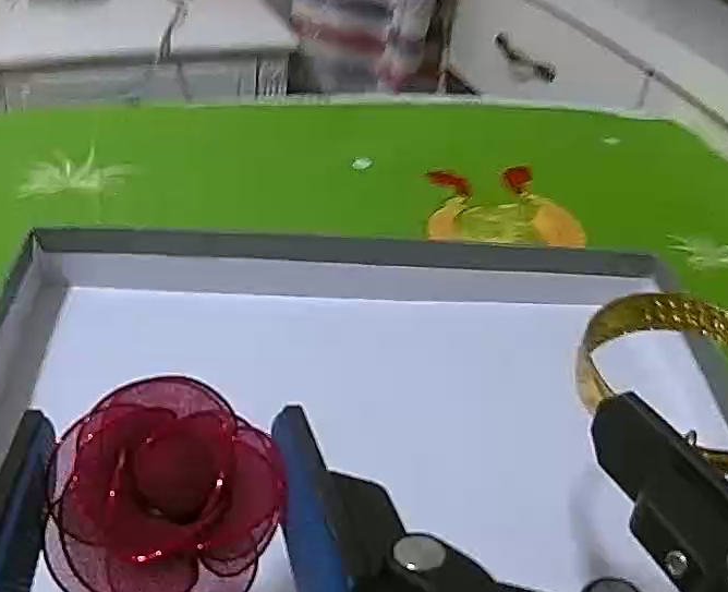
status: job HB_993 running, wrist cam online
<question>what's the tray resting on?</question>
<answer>A bright green surface with a printed cartoon crab</answer>
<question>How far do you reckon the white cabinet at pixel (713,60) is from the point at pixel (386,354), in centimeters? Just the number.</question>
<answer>47.4</answer>
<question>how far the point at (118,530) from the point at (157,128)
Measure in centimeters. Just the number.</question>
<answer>33.4</answer>
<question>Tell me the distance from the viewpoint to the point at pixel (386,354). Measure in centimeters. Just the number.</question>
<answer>27.3</answer>
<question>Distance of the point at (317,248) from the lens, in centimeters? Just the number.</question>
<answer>27.8</answer>
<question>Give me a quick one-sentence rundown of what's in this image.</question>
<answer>A sheer dark red fabric flower sits between blue-lined gripper fingers above a shallow white-bottomed tray, with a gold band by another black gripper part on the right.</answer>
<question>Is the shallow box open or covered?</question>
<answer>It's open, with no lid on it.</answer>
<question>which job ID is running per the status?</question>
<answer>HB_993</answer>
